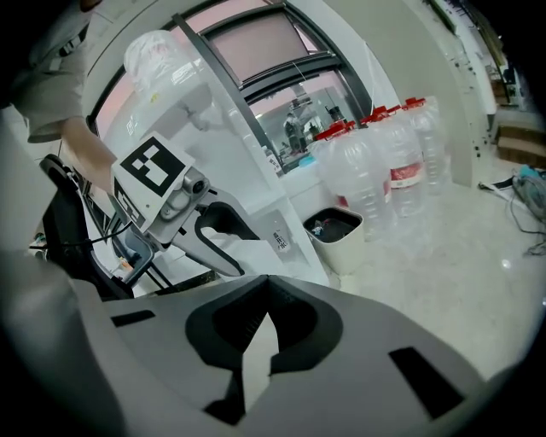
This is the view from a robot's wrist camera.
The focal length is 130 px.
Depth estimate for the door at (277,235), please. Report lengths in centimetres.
49.0 centimetres
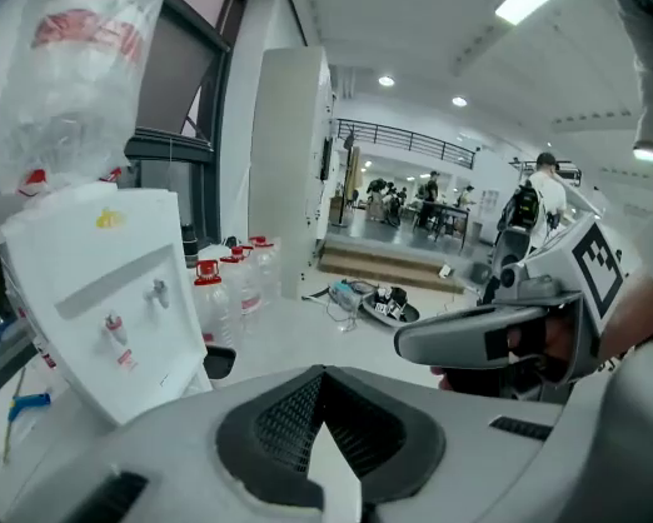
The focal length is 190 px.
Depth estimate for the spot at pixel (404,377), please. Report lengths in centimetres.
90.6 centimetres
